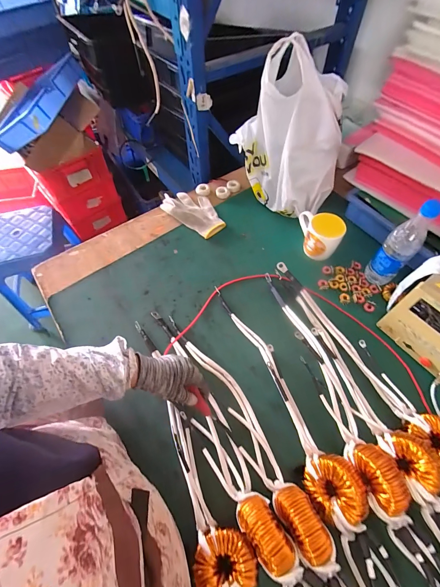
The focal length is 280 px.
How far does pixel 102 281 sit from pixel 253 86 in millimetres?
986

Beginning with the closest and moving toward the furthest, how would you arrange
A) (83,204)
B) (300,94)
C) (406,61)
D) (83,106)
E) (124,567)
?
(124,567) → (300,94) → (406,61) → (83,106) → (83,204)

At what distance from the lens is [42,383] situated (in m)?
0.36

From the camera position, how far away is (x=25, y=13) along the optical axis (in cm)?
114.5

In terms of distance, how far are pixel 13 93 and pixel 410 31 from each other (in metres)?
1.62

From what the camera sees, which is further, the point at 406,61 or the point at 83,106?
the point at 83,106

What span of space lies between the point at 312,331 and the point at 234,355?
17.5 cm

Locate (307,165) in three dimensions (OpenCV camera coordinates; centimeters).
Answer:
(20.2, -29.6, 65.4)

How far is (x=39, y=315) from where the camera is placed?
1.31 meters

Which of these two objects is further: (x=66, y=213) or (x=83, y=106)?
(x=66, y=213)

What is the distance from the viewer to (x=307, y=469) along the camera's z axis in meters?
0.47

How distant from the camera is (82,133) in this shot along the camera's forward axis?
120.5cm

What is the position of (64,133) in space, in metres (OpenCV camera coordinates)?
(-0.646, -0.663, 1.173)

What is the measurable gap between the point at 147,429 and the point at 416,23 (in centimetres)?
101.1

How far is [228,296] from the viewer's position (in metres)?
0.70

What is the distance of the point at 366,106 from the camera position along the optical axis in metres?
0.97

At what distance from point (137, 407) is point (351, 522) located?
401mm

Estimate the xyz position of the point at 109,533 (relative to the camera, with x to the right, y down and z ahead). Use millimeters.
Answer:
(-88, 192, 225)

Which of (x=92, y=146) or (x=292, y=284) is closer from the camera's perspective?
(x=292, y=284)

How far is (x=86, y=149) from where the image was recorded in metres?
1.22

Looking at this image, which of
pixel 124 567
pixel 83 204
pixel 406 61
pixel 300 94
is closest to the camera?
pixel 124 567

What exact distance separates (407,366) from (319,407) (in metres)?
0.22

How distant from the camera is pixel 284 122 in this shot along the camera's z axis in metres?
0.62
